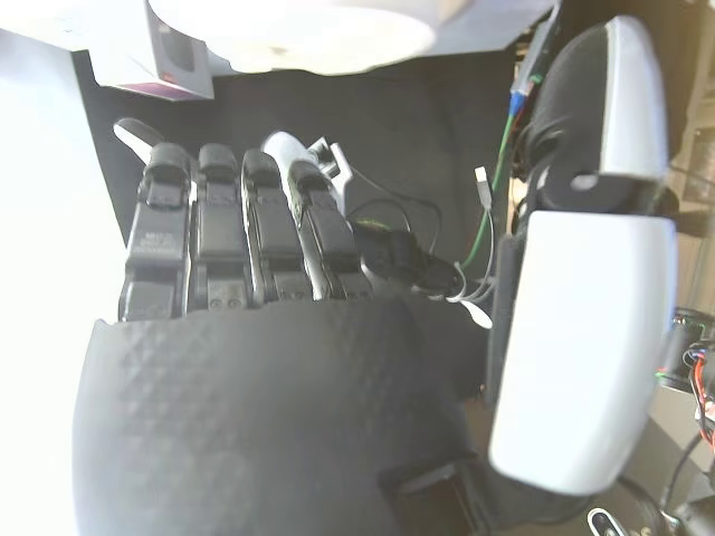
Prompt: Give me the depth of the spot at pixel (86, 78). Report lengths in mm. Leave out the unit.
Response: 483

